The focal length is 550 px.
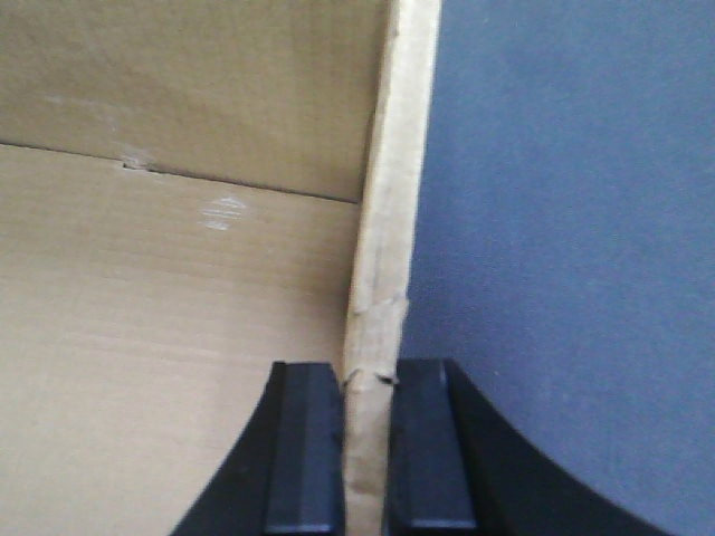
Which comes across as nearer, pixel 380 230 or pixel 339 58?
pixel 380 230

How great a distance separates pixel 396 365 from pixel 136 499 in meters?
0.219

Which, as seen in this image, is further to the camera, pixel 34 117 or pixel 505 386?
pixel 505 386

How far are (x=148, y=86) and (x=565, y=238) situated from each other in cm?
31.7

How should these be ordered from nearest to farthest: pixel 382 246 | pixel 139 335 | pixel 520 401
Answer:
pixel 382 246
pixel 139 335
pixel 520 401

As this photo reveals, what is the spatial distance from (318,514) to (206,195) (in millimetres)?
275

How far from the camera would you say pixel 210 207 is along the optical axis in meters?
0.323

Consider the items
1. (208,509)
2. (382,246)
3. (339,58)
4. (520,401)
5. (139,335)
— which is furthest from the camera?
(520,401)

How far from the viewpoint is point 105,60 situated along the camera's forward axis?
0.233m

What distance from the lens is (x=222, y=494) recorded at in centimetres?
7.3

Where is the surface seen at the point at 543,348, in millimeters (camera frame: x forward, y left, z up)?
(390, -131, -70)

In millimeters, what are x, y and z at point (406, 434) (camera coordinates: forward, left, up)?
(86, -8, -29)

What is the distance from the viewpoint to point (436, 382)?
96 mm

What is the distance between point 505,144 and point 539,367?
0.187 meters

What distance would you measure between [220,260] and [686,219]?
0.360 m

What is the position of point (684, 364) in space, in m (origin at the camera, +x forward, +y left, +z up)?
(0.388, -0.228, -0.081)

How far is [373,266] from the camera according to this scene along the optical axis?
0.104 meters

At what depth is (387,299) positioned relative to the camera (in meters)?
0.101

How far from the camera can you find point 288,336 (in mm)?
294

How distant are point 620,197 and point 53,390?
0.415m

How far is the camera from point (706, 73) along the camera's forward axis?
497 mm

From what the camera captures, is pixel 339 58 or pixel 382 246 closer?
pixel 382 246

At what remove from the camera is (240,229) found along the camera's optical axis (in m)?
0.318
